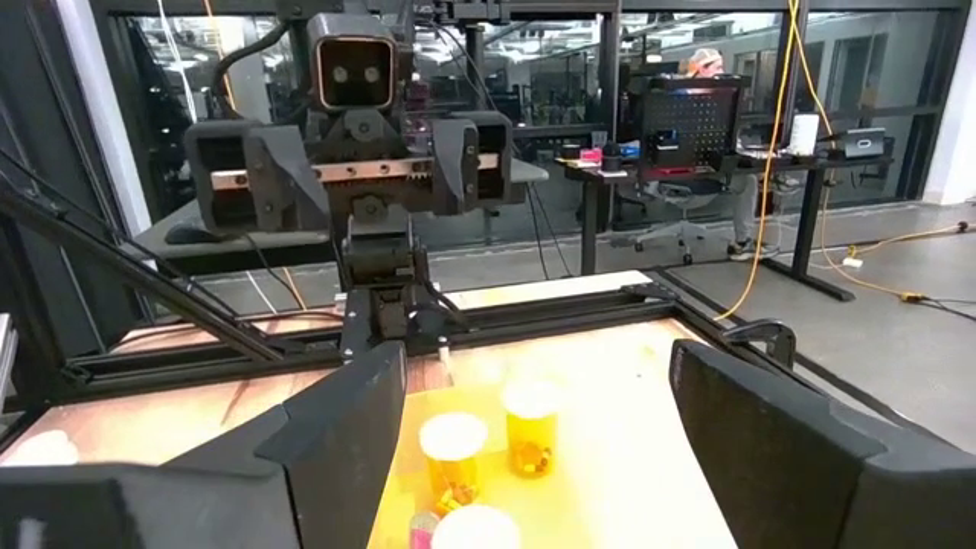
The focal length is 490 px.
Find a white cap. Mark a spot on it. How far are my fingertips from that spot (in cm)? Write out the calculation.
Where the fingertips would meet: pixel (545, 358), depth ≈ 10.9 cm
White cap: pixel (476, 526), depth ≈ 25.8 cm
Forward = object depth − fingertip depth = 25.8 − 10.9 = 14.9 cm
Right of the fingertips ≈ -2.2 cm
Down from the fingertips ≈ 11.4 cm
Straight-line distance = √(forward² + right² + down²) = √(14.9² + (-2.2)² + 11.4²) = 18.9 cm
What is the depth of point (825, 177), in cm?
268.1
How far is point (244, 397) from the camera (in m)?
0.50
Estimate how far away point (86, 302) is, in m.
2.19
